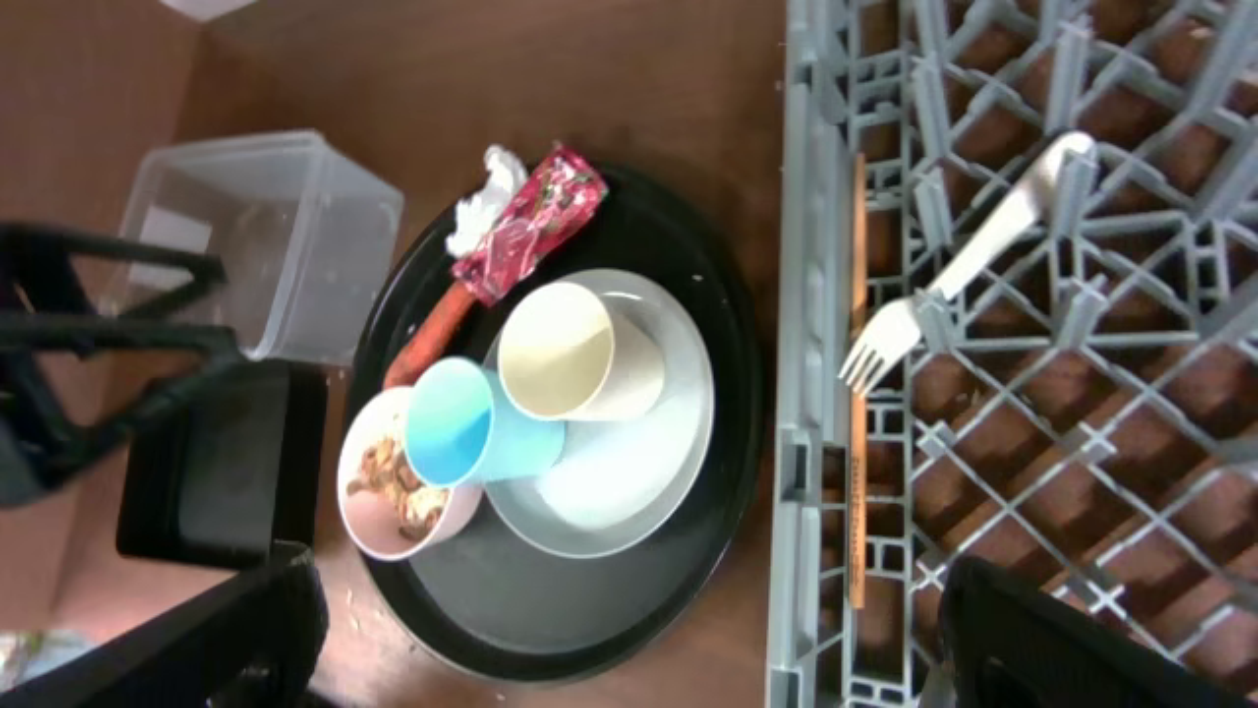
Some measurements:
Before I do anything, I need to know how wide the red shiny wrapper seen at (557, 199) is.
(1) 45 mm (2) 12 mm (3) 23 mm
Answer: 1
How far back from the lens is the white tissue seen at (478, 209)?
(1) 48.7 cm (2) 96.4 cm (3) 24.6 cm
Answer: 1
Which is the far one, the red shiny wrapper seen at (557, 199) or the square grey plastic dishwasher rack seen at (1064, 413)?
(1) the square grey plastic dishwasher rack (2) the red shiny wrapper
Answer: 2
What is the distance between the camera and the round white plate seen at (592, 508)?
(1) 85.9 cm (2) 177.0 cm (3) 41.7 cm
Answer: 3
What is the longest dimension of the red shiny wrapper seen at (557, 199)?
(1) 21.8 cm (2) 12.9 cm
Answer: 2
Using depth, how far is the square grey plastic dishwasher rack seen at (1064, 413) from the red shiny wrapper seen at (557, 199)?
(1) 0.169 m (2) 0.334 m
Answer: 2
